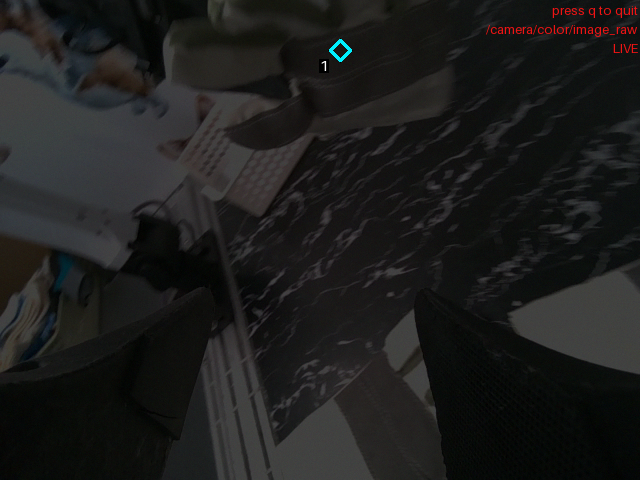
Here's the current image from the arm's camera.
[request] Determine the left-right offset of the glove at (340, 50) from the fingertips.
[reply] 1.5cm right
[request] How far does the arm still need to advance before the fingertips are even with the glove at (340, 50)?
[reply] About 17.3cm
